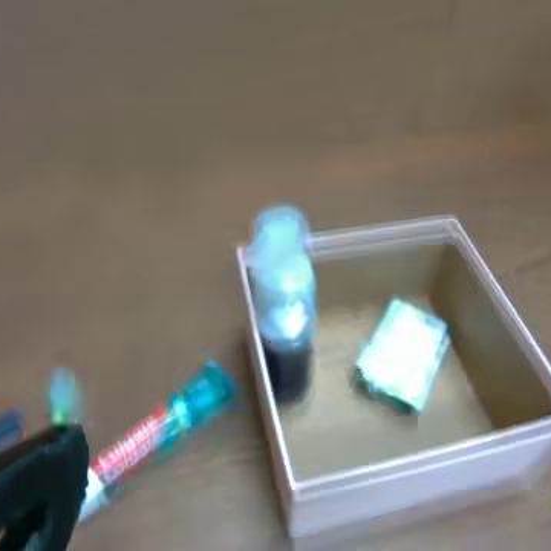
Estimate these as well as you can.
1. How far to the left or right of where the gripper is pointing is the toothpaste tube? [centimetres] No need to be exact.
12 to the left
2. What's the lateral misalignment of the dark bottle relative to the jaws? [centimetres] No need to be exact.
3 to the left
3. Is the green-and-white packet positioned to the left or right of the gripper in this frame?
right
